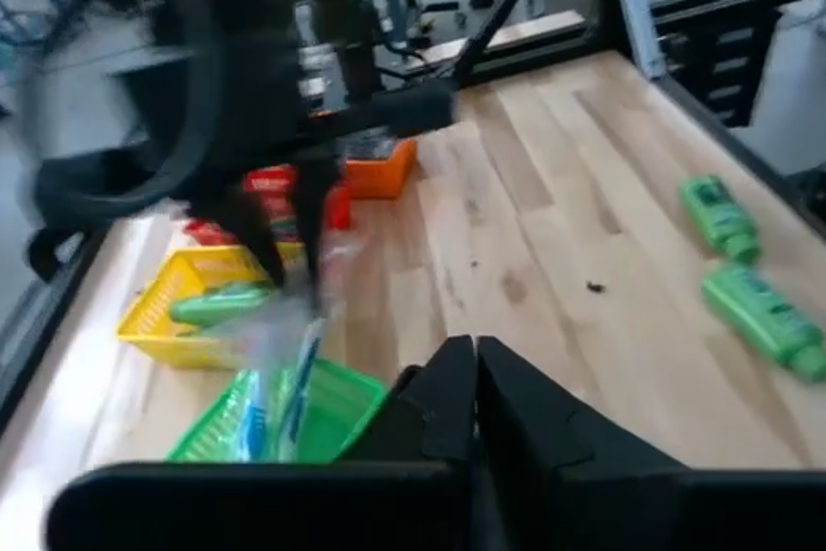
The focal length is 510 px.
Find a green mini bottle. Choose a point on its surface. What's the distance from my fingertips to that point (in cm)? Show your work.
Where the fingertips would meet: pixel (472, 368), depth ≈ 11.0 cm
Green mini bottle: pixel (744, 300), depth ≈ 37.0 cm
Ahead = object depth − fingertip depth = 37.0 − 11.0 = 26.0 cm
Right of the fingertips ≈ 22.2 cm
Down from the fingertips ≈ -0.4 cm
Distance = √(ahead² + right² + down²) = √(26.0² + 22.2² + (-0.4)²) = 34.2 cm
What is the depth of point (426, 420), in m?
0.07
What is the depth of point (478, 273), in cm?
48.5
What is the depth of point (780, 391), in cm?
34.2
